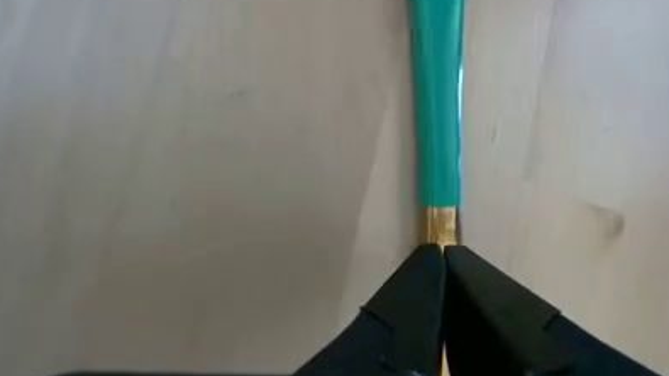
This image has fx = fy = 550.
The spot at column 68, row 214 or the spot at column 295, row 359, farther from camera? spot at column 295, row 359
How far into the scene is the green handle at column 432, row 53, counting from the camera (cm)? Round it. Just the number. 12
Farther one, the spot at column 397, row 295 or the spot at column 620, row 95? spot at column 620, row 95
